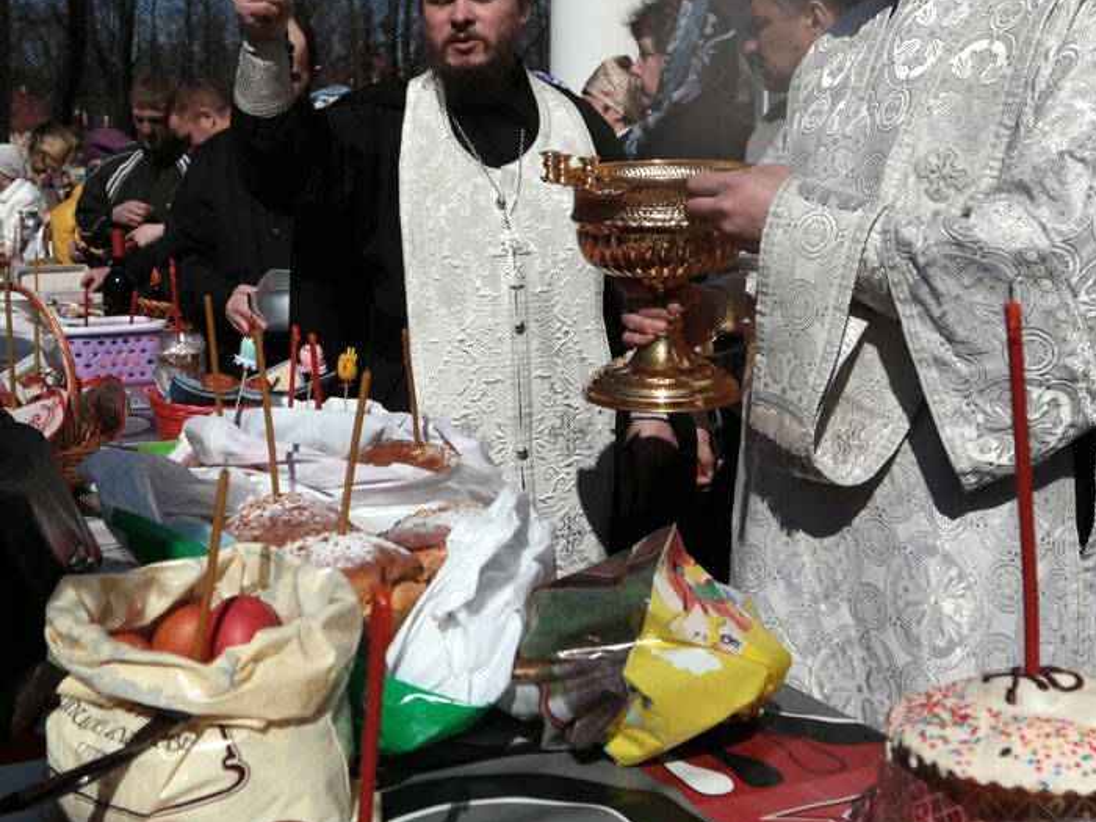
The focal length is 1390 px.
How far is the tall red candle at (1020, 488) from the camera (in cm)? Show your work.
Edge pixels: (1013, 297), (1032, 676)
Real span ~ 26.3 cm
Span in pixels = sqrt((1032 - 1013)**2 + (676 - 297)**2) = 379 px
Depth = focal length * real span / span in pixels = 1390 * 26.3 / 379 = 96.5 cm
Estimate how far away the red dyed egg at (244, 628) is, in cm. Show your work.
Edge pixels: (207, 657), (280, 620)
Real span ~ 7.6 cm
Span in pixels = sqrt((280 - 207)**2 + (657 - 620)**2) = 82 px
Depth = focal length * real span / span in pixels = 1390 * 7.6 / 82 = 128.8 cm
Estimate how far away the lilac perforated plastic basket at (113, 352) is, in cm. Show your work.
Edge pixels: (62, 327), (165, 327)
Real span ~ 26.5 cm
Span in pixels = 165 - 62 = 103 px
Depth = focal length * real span / span in pixels = 1390 * 26.5 / 103 = 357.6 cm
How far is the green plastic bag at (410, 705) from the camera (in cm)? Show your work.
Edge pixels: (356, 658), (486, 713)
Real span ~ 14.2 cm
Span in pixels = sqrt((486 - 356)**2 + (713 - 658)**2) = 141 px
Depth = focal length * real span / span in pixels = 1390 * 14.2 / 141 = 140.0 cm
